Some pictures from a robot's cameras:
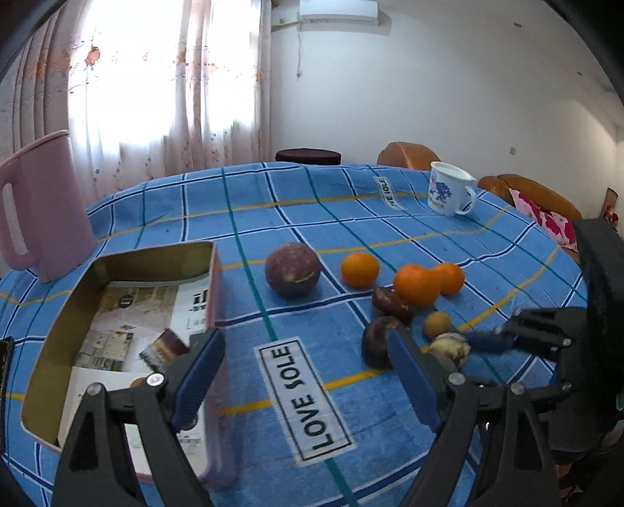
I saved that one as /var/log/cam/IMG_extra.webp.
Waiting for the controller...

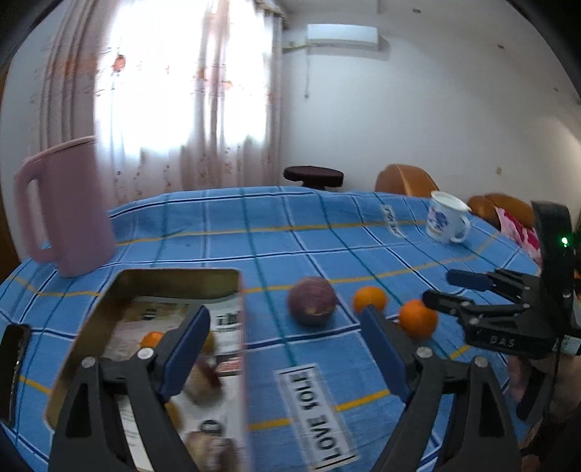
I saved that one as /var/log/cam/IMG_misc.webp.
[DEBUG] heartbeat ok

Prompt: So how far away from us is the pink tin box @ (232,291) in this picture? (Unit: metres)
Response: 0.234 meters

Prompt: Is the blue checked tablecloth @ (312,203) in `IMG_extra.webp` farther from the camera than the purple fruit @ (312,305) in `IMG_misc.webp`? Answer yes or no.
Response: yes

